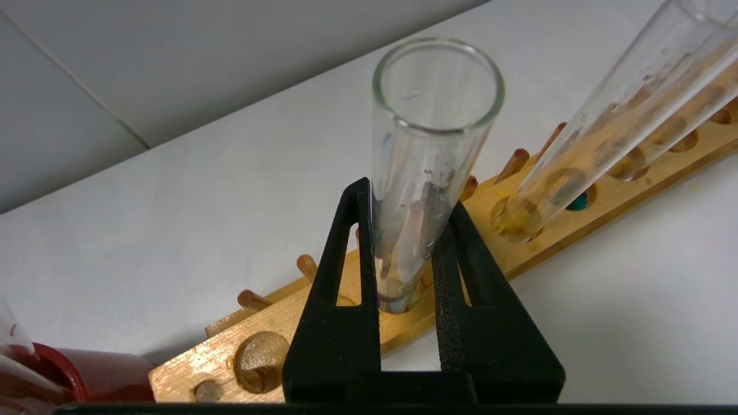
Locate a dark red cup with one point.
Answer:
(87, 369)

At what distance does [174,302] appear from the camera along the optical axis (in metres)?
0.241

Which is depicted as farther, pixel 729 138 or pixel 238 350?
pixel 729 138

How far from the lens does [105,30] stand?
0.717 ft

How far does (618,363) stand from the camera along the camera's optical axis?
0.211 m

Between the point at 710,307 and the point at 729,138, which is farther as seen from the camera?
the point at 710,307

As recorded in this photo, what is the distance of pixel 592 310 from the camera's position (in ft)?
0.735

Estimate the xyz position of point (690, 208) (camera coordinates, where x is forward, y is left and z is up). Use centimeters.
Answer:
(24.6, -21.7, -0.2)

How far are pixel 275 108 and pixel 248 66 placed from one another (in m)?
0.037

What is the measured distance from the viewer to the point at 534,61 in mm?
304

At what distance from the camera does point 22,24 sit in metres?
0.199

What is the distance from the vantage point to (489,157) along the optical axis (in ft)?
0.885

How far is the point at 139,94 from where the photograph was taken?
261 millimetres

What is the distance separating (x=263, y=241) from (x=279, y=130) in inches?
3.60

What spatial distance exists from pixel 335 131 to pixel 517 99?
0.144 meters

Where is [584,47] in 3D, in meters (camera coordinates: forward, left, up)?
(0.307, -0.183, 0.131)

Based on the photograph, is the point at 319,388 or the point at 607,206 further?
the point at 607,206

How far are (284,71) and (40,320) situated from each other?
0.245 metres
